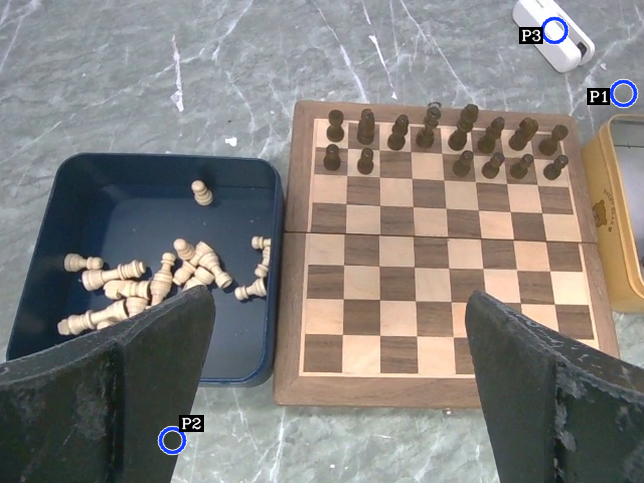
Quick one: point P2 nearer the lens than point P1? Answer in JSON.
{"answer": true}

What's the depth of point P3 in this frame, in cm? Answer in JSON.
{"answer_cm": 46.9}

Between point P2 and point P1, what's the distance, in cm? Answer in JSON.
{"answer_cm": 57.2}

